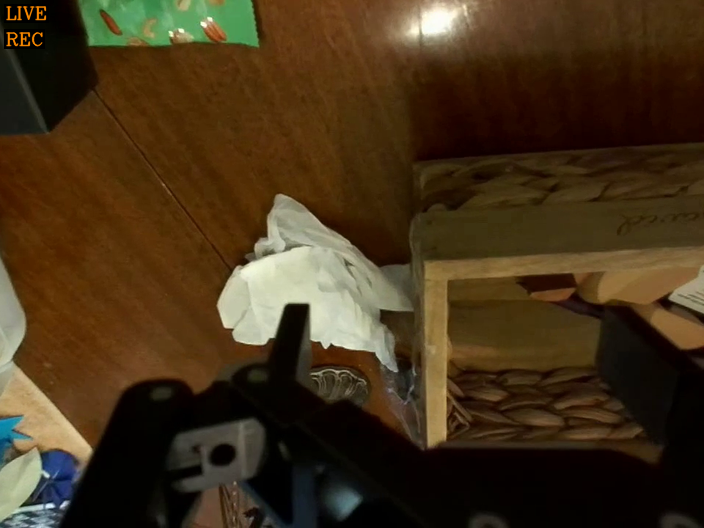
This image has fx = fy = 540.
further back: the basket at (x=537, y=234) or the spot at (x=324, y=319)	The spot at (x=324, y=319).
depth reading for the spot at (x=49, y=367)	18.9 in.
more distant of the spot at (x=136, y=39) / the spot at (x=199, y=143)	The spot at (x=199, y=143).
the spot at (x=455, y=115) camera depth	12.5 in.
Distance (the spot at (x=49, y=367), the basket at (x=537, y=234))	17.3 in.
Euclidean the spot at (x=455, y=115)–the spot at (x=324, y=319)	6.5 in.
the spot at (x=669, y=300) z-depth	14.1 in.
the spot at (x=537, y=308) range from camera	14.9 in.
